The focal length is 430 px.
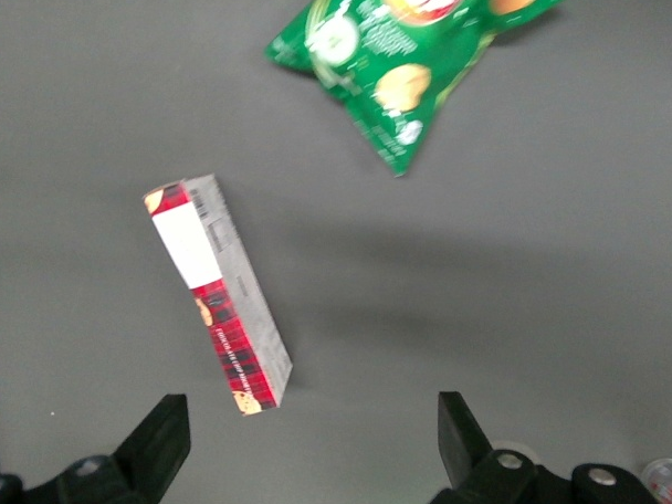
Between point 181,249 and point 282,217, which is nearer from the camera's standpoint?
point 181,249

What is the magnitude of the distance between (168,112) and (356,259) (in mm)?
247

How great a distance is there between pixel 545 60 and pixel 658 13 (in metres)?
0.10

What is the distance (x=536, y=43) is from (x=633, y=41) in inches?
3.29

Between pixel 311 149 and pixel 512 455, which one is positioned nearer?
pixel 512 455

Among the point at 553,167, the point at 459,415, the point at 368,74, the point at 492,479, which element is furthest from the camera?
the point at 553,167

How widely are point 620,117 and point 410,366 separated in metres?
0.33

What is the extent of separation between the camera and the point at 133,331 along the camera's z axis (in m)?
0.52

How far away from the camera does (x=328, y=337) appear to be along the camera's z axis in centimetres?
49.5

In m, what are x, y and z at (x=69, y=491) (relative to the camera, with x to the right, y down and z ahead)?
(-0.060, 0.054, 0.096)

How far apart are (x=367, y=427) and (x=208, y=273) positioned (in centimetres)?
28.3

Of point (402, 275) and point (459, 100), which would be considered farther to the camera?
point (402, 275)

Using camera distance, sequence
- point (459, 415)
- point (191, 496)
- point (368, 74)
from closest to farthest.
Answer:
1. point (459, 415)
2. point (368, 74)
3. point (191, 496)

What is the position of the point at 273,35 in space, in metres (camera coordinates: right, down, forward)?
(-0.060, -0.206, 0.410)

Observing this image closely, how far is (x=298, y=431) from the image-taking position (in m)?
0.54

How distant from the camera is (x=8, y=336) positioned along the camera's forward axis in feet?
1.78

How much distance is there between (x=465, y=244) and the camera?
0.45m

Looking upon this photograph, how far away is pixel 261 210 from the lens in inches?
18.12

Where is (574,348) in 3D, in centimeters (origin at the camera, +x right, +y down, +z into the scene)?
(26.4, 10.7, 46.7)

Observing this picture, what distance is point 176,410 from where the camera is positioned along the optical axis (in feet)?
0.45

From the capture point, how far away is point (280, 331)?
1.641ft

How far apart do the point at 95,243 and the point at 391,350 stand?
362 millimetres

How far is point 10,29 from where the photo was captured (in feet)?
1.43
